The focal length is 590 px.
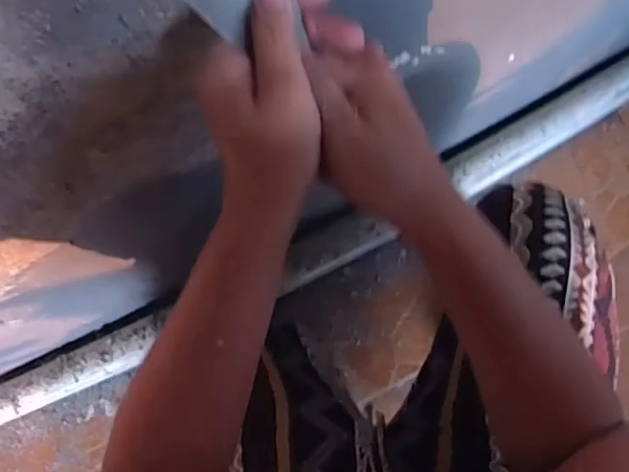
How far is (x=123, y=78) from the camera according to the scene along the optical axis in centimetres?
33.2

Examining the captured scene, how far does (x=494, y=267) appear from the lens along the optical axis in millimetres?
323

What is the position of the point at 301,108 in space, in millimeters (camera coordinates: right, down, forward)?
(-5, -61, 282)

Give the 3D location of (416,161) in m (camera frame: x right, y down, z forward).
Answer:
(0.055, -0.038, 0.307)

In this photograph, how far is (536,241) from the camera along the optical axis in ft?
1.40

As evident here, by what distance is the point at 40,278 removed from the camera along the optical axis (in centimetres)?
53.5

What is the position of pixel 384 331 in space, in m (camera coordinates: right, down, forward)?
(0.105, 0.133, 0.839)

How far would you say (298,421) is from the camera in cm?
58.8

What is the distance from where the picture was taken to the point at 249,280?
0.33m

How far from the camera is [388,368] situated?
2.716 feet

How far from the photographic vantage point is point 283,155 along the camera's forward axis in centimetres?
28.9

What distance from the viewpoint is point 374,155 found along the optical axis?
29.9cm
